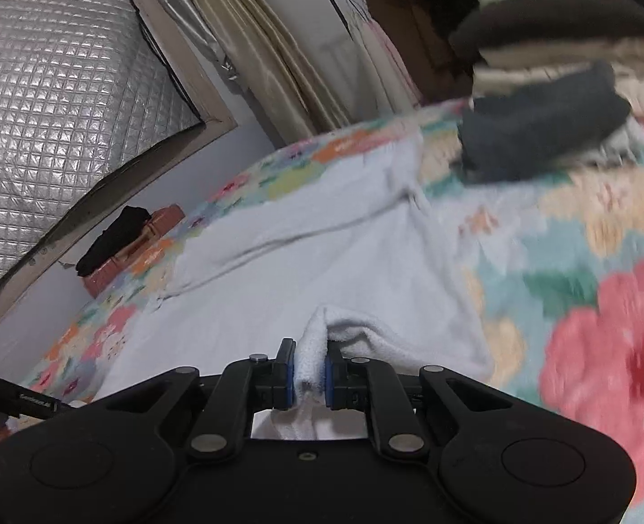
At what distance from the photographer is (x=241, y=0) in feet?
3.775

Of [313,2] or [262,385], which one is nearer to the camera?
[262,385]

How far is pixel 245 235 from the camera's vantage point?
1.675 feet

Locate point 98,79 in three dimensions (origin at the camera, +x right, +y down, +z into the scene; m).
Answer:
(-0.893, -0.751, 0.961)

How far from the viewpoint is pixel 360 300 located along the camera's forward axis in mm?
294

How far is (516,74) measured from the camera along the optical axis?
38.1 cm

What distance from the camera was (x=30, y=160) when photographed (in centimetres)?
81.5

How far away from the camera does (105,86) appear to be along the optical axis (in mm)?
985

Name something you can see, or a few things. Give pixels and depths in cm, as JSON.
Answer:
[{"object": "quilted silver panel", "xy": [43, 92], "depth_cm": 81.1}, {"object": "bedspread", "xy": [582, 236], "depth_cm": 20.5}]

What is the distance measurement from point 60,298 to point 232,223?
3.030ft

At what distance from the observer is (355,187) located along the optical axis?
46.1cm

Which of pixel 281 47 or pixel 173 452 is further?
pixel 281 47

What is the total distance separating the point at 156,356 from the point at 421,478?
409 millimetres

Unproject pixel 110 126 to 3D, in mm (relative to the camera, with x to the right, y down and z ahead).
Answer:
(-807, -529, 1007)

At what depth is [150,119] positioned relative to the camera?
1.136m

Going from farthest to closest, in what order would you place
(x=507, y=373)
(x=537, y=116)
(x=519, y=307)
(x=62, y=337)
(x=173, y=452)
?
(x=62, y=337)
(x=537, y=116)
(x=519, y=307)
(x=507, y=373)
(x=173, y=452)

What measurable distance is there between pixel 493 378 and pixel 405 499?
0.162 m

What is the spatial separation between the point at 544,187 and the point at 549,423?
29.9 cm
